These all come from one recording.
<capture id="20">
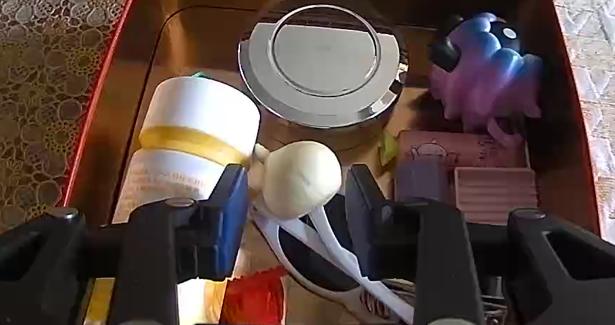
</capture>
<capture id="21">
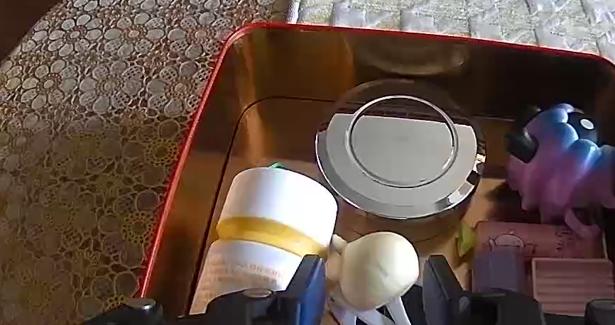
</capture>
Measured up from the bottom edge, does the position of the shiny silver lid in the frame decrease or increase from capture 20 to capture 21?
decrease

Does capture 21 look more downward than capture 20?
no

